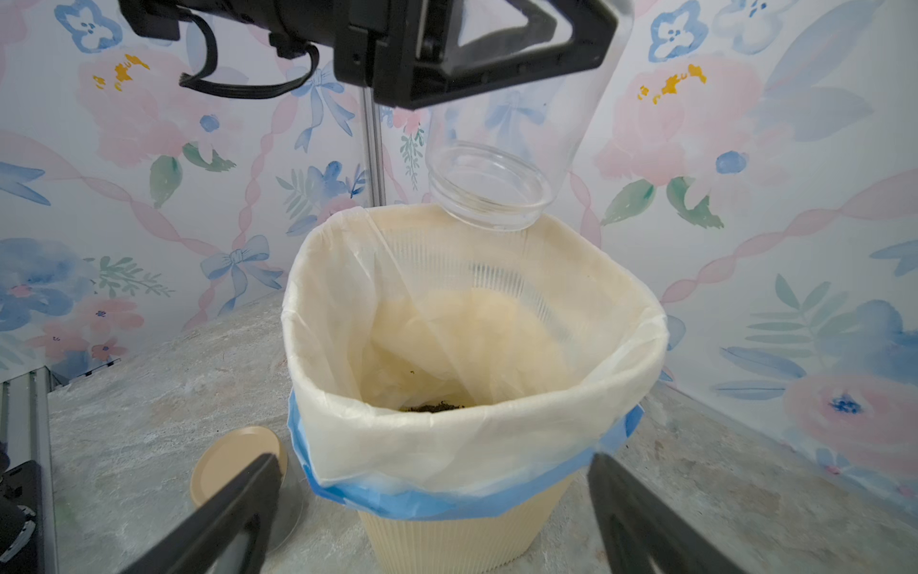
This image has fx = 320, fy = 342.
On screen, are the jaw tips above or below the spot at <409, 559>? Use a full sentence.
The jaw tips appear above the spot at <409, 559> in the shot.

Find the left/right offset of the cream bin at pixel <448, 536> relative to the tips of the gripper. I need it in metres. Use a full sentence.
Measured sideways from the fingers, the position of the cream bin at pixel <448, 536> is 0.006 m to the right.

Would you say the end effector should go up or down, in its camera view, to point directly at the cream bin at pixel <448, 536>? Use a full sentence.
To point right at the cream bin at pixel <448, 536>, the image-frame shift for the gripper is down.

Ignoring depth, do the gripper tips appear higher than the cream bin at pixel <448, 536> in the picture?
Yes.

